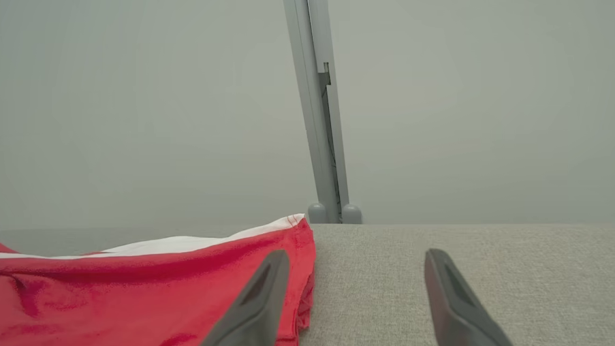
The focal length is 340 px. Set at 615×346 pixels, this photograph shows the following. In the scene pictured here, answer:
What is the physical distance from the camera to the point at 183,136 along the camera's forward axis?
0.75 m

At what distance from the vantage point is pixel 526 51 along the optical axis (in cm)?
50.0

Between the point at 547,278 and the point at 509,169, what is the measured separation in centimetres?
39.4

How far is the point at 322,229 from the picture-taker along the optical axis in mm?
363

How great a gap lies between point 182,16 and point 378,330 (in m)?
0.64

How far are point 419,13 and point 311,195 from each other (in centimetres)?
37.8

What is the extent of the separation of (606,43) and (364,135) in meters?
0.39

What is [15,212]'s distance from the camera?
3.217 feet

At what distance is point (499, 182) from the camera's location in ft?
1.89

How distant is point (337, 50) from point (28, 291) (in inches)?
20.11

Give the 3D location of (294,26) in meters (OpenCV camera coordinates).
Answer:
(-0.019, -0.240, 0.609)

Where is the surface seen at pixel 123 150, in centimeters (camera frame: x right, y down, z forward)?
(-40.0, -4.4, 80.2)

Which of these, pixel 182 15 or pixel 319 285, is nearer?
pixel 319 285

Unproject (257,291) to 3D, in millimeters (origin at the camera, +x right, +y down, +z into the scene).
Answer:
(-13, 31, 86)

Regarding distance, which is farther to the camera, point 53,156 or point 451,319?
point 53,156

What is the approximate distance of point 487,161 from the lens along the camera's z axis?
1.878 feet

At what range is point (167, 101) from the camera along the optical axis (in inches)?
28.59

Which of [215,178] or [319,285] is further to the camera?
[215,178]

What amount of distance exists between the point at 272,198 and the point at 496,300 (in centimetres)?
57.6

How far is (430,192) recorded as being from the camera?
625 millimetres

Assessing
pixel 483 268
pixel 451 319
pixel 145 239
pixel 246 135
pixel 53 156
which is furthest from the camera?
pixel 53 156

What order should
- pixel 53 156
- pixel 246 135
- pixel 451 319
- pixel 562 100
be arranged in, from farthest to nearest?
pixel 53 156 > pixel 246 135 > pixel 562 100 > pixel 451 319

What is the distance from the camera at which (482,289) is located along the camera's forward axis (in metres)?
0.22
